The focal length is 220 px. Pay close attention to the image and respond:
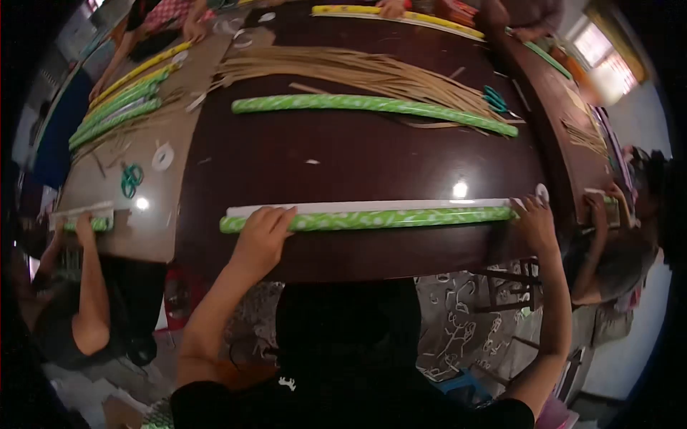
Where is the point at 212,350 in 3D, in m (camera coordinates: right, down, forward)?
(-0.198, 0.206, 0.242)

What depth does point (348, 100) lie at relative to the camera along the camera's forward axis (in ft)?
1.287

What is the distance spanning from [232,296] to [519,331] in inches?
71.09

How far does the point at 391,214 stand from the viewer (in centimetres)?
35.2

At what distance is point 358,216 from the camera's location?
1.134 ft

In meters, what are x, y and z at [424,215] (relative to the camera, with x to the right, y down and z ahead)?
(0.137, 0.000, 0.352)

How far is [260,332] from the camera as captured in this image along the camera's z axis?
0.949 meters

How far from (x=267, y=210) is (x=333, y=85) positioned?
40.3 centimetres

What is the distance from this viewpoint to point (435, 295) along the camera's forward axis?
3.580 ft

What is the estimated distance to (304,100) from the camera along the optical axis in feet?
1.283

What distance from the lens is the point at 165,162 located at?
364 millimetres

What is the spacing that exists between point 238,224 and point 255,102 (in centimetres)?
25.2

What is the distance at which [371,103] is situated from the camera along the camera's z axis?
0.399 m

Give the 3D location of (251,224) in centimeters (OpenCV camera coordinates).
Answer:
(-13.8, 1.4, 31.0)

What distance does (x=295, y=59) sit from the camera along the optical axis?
423mm

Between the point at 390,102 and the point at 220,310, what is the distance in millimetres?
490

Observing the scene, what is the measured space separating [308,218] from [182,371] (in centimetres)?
33.7
